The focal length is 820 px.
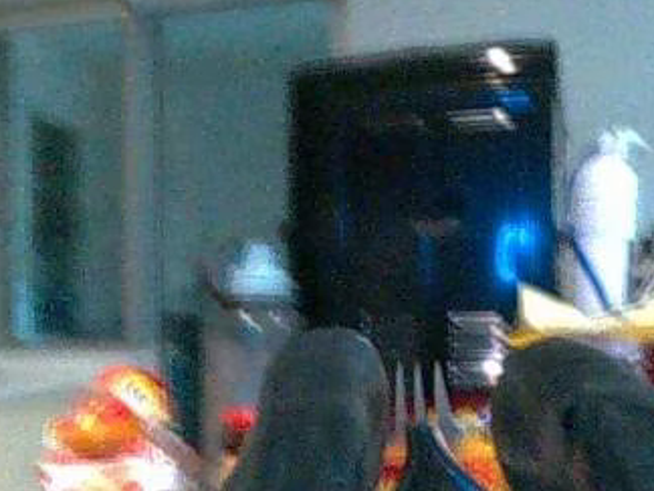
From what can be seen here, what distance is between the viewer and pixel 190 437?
0.706m

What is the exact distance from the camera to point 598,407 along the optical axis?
0.073 meters

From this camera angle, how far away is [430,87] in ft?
2.678

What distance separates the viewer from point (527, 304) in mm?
713

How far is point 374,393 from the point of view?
0.280ft

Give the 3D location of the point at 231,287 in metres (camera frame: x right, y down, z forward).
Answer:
(-0.085, 0.039, 0.731)

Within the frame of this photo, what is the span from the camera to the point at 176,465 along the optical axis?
635 millimetres

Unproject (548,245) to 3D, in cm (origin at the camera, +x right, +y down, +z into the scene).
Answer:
(20.8, 0.1, 76.6)

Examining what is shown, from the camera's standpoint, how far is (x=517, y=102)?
0.793 m

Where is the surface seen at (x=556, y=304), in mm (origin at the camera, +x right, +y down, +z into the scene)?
(208, 54, 733)

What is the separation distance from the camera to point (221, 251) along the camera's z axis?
2.460ft

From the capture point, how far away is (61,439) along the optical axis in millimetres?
628
